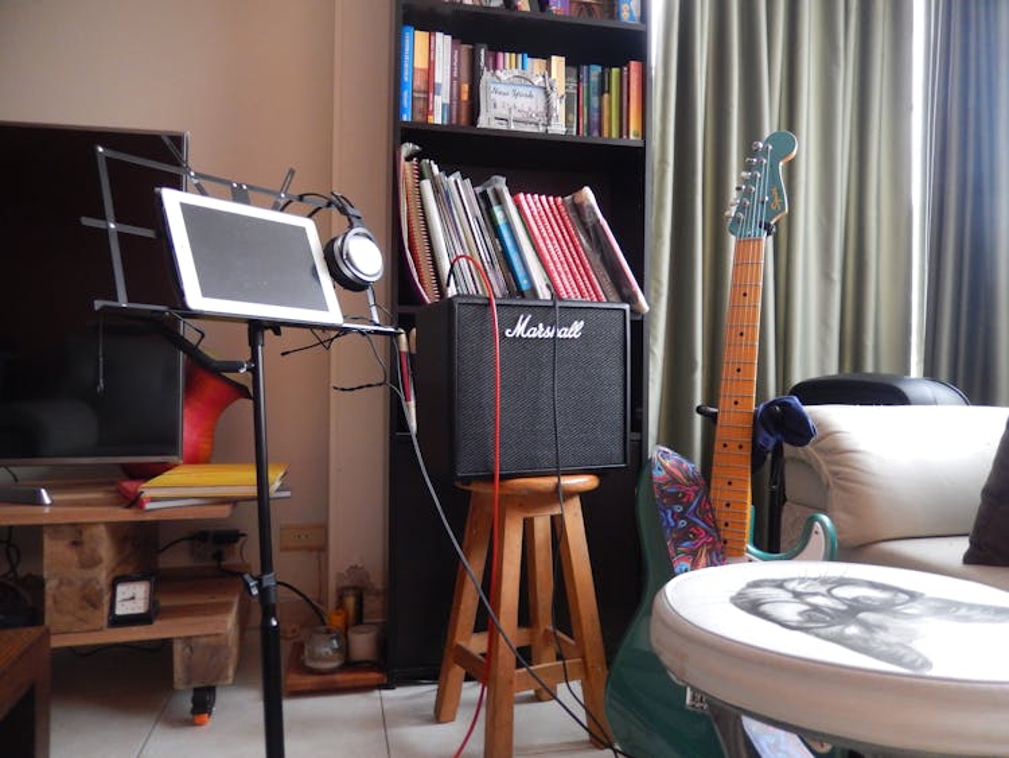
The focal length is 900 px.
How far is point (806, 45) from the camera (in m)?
2.295
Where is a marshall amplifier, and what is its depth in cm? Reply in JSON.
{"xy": [533, 385], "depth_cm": 165.6}
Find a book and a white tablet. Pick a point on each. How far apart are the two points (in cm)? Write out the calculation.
Book: pixel (176, 501), depth: about 180.8 cm
White tablet: pixel (248, 260), depth: about 134.1 cm
Difference across the image: about 50.3 cm
Depth difference = 180.8 - 134.1 = 46.7 cm
Total distance = sqrt(difference across the image^2 + depth difference^2) = sqrt(50.3^2 + 46.7^2) = 68.6 cm
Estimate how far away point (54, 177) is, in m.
1.914
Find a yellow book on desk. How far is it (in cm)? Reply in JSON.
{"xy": [211, 481], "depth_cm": 181.5}
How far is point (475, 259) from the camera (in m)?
1.933
